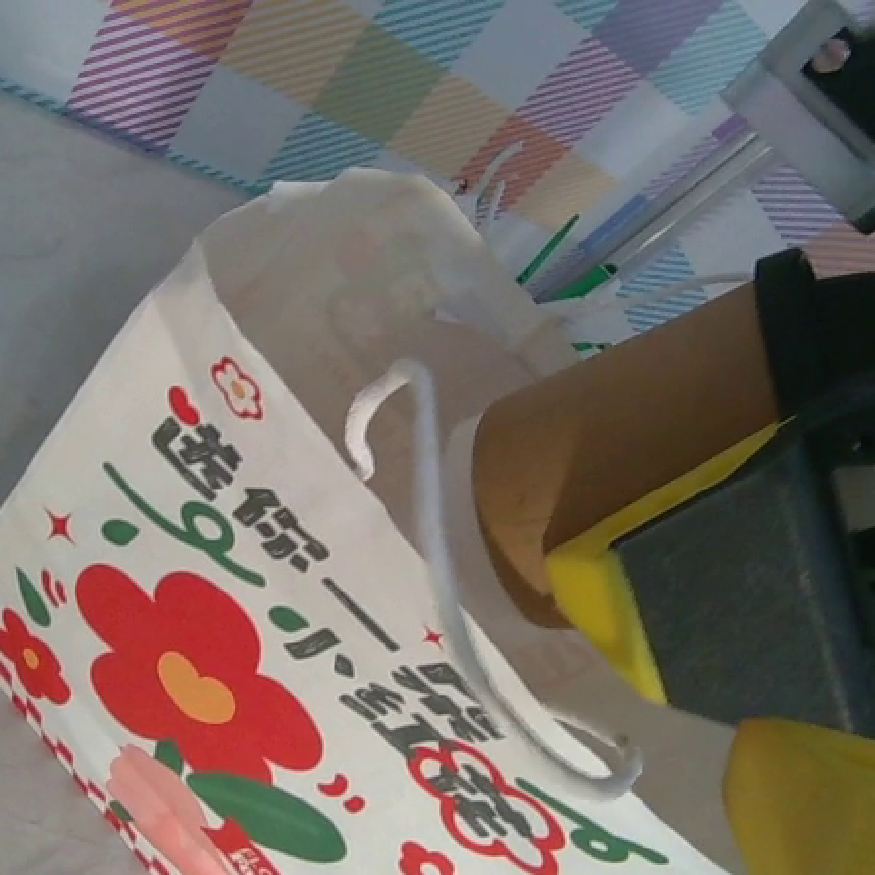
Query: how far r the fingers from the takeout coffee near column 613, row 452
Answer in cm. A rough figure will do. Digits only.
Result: 11
